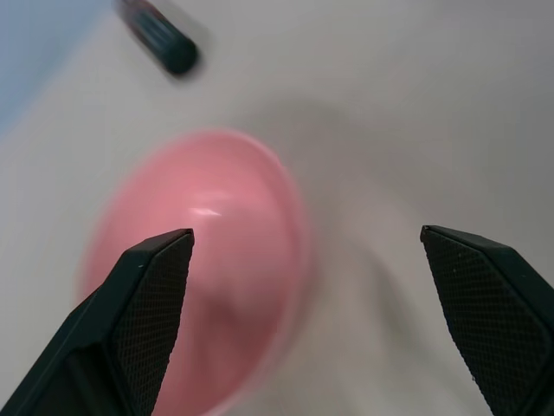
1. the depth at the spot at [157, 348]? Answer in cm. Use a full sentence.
The distance between the lens and the spot at [157, 348] is 7.4cm.
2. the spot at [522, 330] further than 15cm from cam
No.
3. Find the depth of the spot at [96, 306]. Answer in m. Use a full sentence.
In this image, the depth of the spot at [96, 306] is roughly 0.062m.
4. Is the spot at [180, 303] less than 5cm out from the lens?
No.
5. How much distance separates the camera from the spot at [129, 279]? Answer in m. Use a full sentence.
Seen from the camera, the spot at [129, 279] lies at a depth of 0.067m.
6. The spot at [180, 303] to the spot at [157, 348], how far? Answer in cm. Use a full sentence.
The spot at [157, 348] lies at a distance from the spot at [180, 303] of about 1.8cm.
